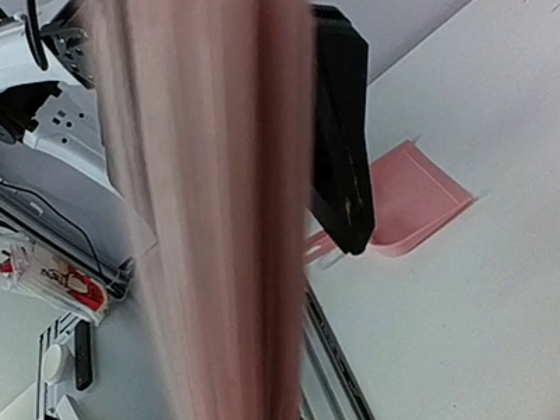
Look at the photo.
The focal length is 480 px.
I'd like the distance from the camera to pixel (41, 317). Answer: 1.213 m from the camera.
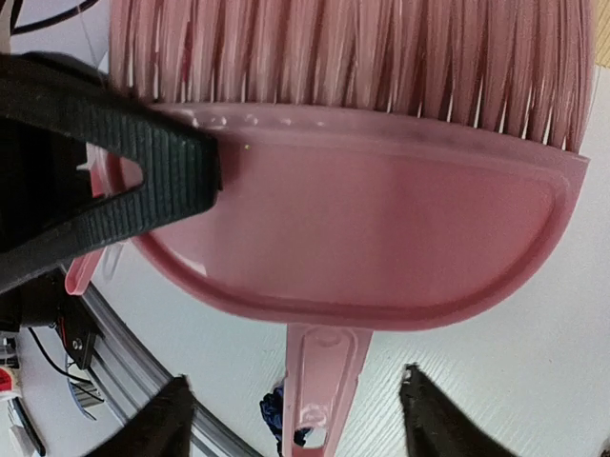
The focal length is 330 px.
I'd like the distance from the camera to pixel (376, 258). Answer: 0.068 m from the camera.
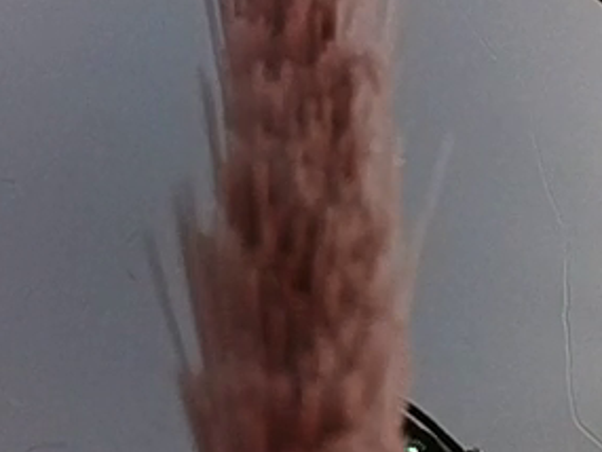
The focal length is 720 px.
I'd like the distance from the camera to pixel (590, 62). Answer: 0.770 m from the camera.
